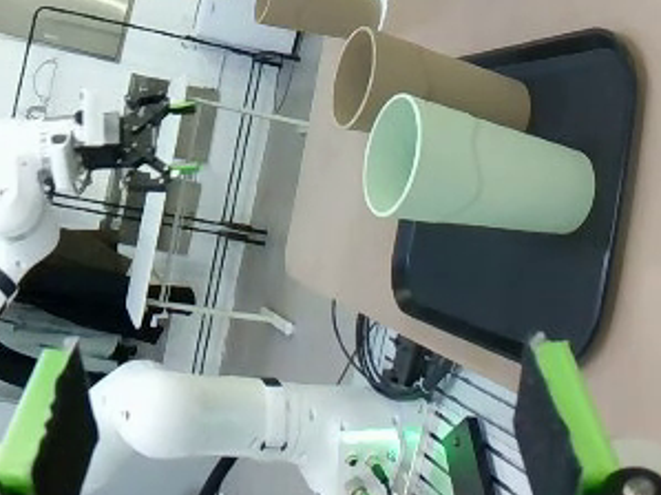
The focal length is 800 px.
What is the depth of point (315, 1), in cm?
102.6
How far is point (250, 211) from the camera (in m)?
4.390
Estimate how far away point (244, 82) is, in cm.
457.1
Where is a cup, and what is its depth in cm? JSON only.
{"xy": [441, 166], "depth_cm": 51.0}
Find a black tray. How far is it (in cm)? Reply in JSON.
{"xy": [494, 288], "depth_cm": 66.5}
